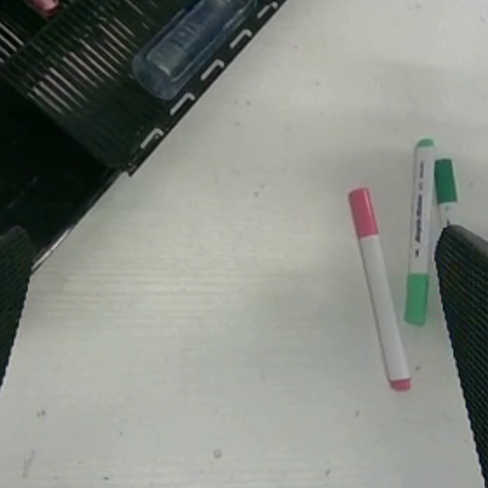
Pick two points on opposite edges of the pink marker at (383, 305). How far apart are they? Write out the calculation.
True size ≈ 12.0 cm
Opposite edges: (358, 190), (402, 389)
Size in the image = sqrt((402 - 358)^2 + (389 - 190)^2) = 204 px
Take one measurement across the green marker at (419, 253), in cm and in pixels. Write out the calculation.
True size ≈ 12.2 cm
Opposite edges: (416, 324), (426, 140)
Size in the image = sqrt((426 - 416)^2 + (324 - 140)^2) = 184 px
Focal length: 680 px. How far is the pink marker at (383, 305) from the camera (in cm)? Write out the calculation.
Distance from the camera = focal length * true size / size in the image = 680 * 12.0 / 204 = 40.0 cm
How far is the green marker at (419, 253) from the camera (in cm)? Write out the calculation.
Distance from the camera = focal length * true size / size in the image = 680 * 12.2 / 184 = 45.1 cm
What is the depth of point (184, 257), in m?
0.375
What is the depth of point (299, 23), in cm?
45.1
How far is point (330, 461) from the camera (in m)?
0.373
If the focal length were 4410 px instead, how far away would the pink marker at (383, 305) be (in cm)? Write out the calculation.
Distance from the camera = focal length * true size / size in the image = 4410 * 12.0 / 204 = 259.4 cm
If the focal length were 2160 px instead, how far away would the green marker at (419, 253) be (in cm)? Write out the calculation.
Distance from the camera = focal length * true size / size in the image = 2160 * 12.2 / 184 = 143.2 cm
